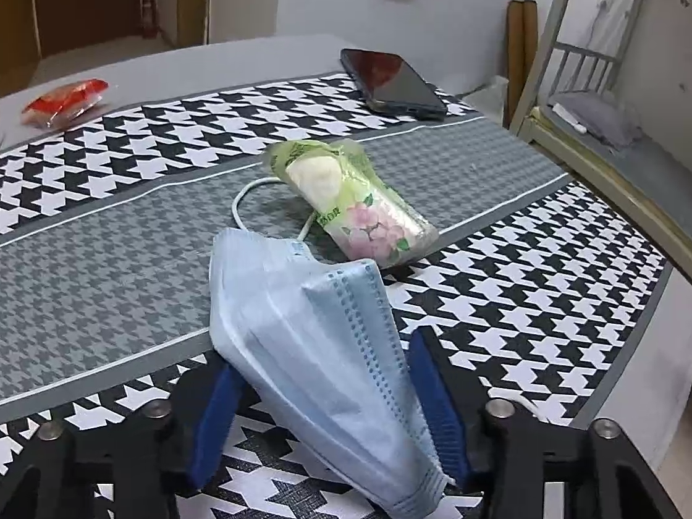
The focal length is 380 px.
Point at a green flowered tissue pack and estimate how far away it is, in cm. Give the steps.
Pixel: (356, 202)
Opposite edges: (297, 139), (408, 261)
Apparent size = sqrt((408 - 297)**2 + (261 - 139)**2) = 165 px
Physical size ~ 8.3 cm
Distance from the camera = focal length * physical size / apparent size = 380 * 8.3 / 165 = 19.1 cm
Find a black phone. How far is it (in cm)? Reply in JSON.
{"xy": [396, 84], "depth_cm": 35.0}
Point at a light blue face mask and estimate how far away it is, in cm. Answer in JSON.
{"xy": [319, 350], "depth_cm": 9.6}
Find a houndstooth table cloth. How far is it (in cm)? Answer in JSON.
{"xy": [78, 251], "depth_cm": 17.2}
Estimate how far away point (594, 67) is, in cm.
131.5
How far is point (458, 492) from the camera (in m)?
0.112
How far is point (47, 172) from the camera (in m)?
0.217
